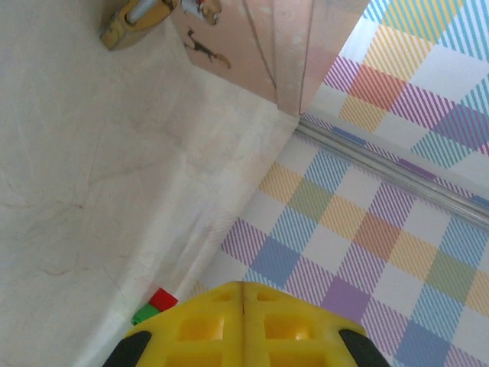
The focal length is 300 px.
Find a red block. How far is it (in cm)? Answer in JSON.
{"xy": [162, 300], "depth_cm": 40.5}
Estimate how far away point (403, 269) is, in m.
0.68
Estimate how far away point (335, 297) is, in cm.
66.4
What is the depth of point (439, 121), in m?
0.56
